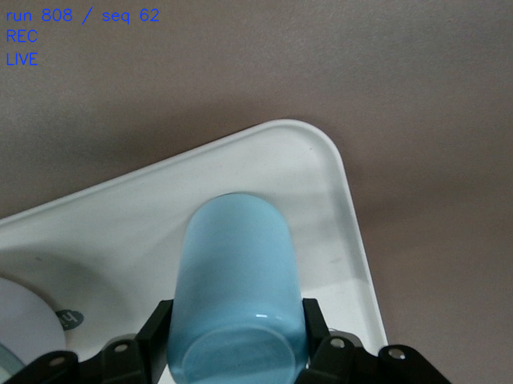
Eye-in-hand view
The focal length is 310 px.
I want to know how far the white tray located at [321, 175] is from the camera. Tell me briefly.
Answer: About 7.4 in.
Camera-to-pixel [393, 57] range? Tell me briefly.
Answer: Depth: 6.7 in.
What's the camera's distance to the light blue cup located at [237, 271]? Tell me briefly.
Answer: That's 5.2 in.
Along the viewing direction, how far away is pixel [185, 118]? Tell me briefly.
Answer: 6.8 in.
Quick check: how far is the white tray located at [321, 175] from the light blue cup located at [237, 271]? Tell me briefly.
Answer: Just about 3.4 in.
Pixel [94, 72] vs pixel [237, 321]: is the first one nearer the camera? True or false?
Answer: false
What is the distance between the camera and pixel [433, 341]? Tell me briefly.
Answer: 9.7 in, roughly.
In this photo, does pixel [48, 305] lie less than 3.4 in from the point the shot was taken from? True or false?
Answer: false
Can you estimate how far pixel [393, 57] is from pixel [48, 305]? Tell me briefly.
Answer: 10.0 in or so.
